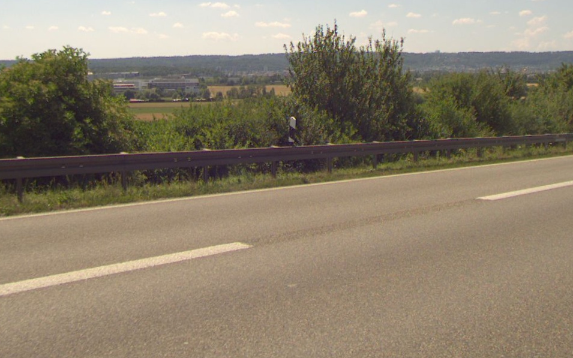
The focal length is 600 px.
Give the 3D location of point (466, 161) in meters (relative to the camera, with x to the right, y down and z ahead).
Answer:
(5.38, -0.56, 18.74)

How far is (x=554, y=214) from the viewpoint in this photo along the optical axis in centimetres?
939

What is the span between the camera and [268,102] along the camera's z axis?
19.4 metres

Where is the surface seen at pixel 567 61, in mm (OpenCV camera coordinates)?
(20155, -8262, 44644)

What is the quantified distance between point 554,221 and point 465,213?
1.18 m

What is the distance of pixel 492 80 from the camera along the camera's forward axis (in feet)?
100

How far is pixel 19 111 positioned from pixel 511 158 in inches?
624

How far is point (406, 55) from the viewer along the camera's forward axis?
24.9 metres

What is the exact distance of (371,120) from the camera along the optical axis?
22.2m

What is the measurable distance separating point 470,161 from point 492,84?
1468 cm

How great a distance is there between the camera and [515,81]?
114 ft

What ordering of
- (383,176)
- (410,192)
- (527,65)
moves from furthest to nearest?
1. (527,65)
2. (383,176)
3. (410,192)

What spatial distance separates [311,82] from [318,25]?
215 cm

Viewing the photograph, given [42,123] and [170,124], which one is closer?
[42,123]

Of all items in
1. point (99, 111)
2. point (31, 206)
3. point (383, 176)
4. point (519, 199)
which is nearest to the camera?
point (31, 206)

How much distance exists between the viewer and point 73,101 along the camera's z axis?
41.2 feet

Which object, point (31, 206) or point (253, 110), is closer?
point (31, 206)

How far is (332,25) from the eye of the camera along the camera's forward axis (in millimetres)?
22000

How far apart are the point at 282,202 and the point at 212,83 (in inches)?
340

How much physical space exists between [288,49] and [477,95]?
1098cm

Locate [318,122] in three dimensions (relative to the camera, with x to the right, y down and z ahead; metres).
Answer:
(1.09, -1.88, 20.48)

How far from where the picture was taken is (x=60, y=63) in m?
12.7

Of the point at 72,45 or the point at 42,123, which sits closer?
the point at 42,123
